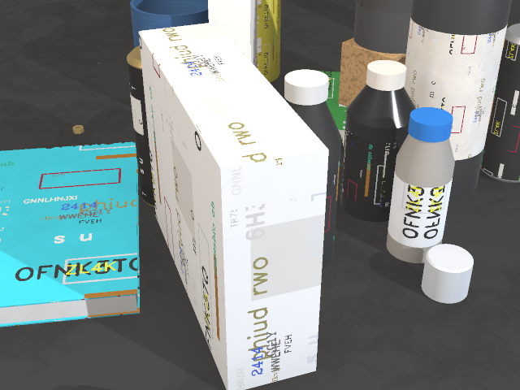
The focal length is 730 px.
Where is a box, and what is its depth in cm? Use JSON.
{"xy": [236, 201], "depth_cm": 37.7}
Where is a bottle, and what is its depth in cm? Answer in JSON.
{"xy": [374, 141], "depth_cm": 56.9}
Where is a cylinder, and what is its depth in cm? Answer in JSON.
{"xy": [447, 273], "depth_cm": 50.7}
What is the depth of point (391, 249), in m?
0.570
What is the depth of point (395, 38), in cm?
70.5
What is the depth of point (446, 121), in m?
0.511
